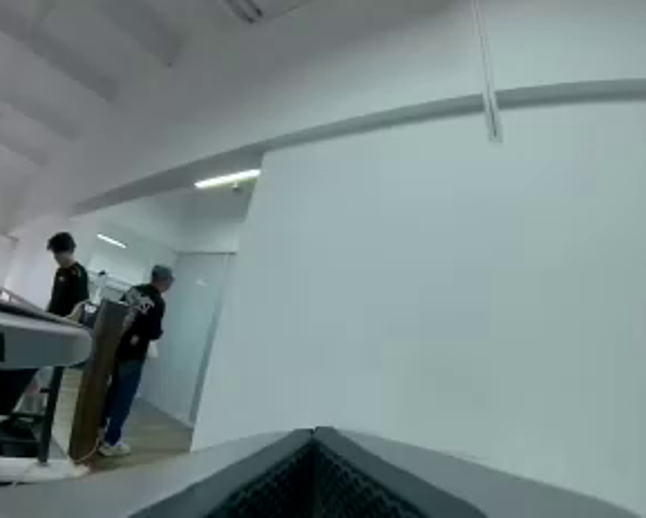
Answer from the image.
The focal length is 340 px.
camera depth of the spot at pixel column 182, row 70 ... 107.0 inches
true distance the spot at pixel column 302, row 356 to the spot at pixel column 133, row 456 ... 102.8 inches
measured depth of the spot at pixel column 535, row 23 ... 39.5 inches
